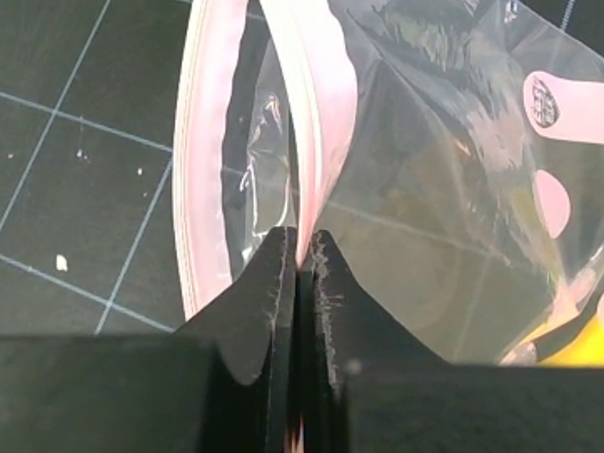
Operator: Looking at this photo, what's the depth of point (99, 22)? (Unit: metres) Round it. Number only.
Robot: 0.47
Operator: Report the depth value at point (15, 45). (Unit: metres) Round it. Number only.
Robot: 0.49
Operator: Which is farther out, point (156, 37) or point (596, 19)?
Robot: point (156, 37)
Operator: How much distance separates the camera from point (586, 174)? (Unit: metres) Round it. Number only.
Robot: 0.36
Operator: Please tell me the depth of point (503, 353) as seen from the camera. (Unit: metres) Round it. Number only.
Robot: 0.33
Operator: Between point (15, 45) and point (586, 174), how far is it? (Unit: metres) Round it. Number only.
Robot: 0.41
